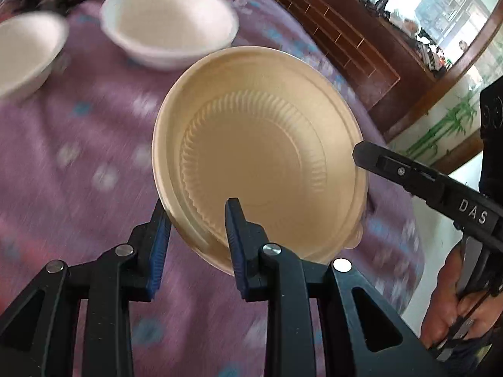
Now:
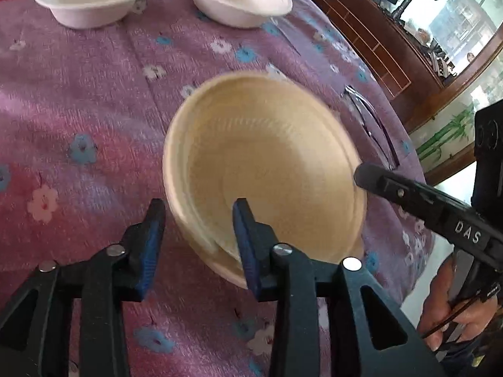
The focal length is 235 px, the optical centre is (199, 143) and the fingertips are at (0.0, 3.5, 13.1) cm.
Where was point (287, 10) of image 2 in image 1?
[229, 39]
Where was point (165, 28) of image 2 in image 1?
[85, 90]
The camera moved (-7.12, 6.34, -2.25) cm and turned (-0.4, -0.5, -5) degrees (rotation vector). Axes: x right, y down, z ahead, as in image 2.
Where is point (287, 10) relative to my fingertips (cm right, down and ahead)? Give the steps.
Same point in image 1: (229, 39)
Lens distortion: too large to triangulate
Depth by eye ≈ 24.6 cm
Right of the camera ≈ 11.0 cm
Down from the camera ≈ -16.8 cm
Offset = (right, down, depth) - fingertips = (11.0, -16.8, 24.6) - (0.0, 3.5, 13.1) = (11.0, -20.3, 11.5) cm
If I closed now, would that point be between the fingertips? no
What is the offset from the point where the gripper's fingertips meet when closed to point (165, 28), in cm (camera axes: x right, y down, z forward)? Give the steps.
Same point in image 1: (85, 90)
Lens distortion: too large to triangulate
Depth by eye ≈ 23.7 cm
Right of the camera ≈ -3.8 cm
Down from the camera ≈ -12.8 cm
Offset = (right, down, depth) - fingertips = (-3.8, -12.8, 23.7) - (0.0, 3.5, 13.1) = (-3.8, -16.3, 10.6) cm
If I closed now, would that point be between the fingertips? no
